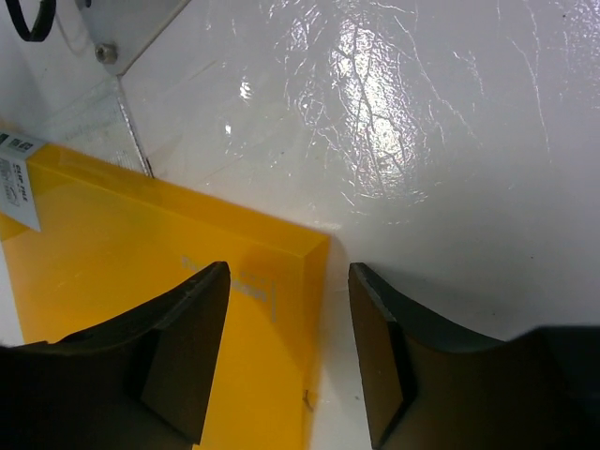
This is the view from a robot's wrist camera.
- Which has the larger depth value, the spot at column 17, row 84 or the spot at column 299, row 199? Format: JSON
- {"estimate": "spot at column 17, row 84"}
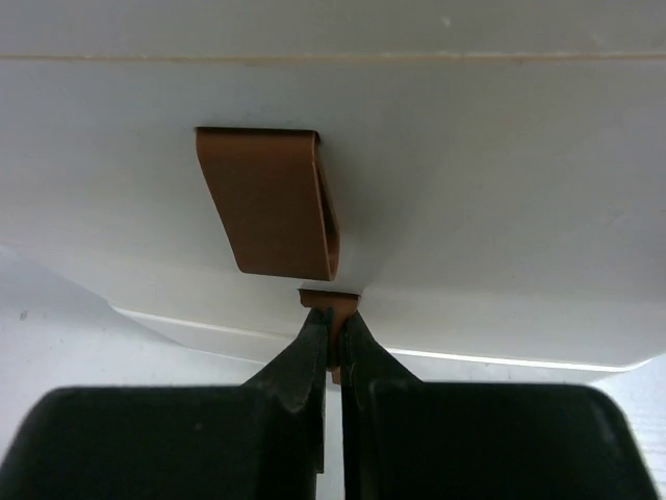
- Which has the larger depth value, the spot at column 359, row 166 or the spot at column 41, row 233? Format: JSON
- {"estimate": "spot at column 41, row 233"}
